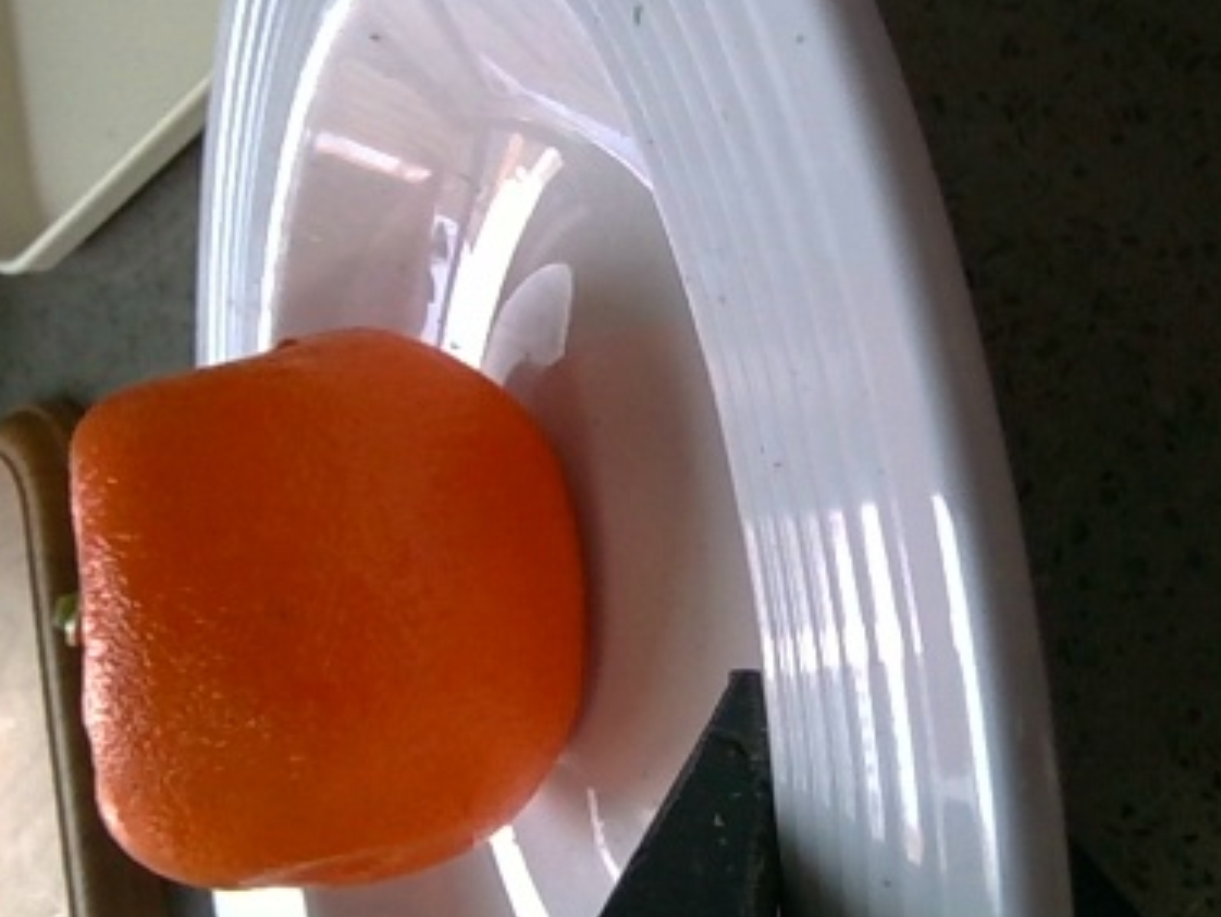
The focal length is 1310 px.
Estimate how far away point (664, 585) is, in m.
0.156
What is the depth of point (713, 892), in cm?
7.5
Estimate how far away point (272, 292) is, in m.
0.195
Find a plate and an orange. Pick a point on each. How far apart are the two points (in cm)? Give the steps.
Plate: pixel (615, 210), depth ~ 15.6 cm
Orange: pixel (324, 527), depth ~ 14.4 cm
Difference across the image ~ 4.8 cm
Depth difference = 15.6 - 14.4 = 1.2 cm
Straight-line distance = sqrt(difference across the image**2 + depth difference**2) = sqrt(4.8**2 + 1.2**2) = 4.9 cm
